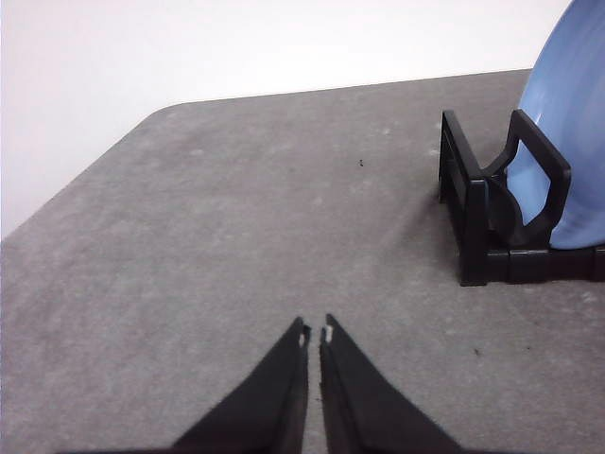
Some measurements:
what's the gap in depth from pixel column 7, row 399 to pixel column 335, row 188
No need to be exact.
163 mm
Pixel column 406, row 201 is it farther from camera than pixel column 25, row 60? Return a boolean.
False
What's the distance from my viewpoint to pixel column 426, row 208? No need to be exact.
371 mm
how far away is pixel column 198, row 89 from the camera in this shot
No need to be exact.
719 mm
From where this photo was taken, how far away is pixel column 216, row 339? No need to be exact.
278 mm
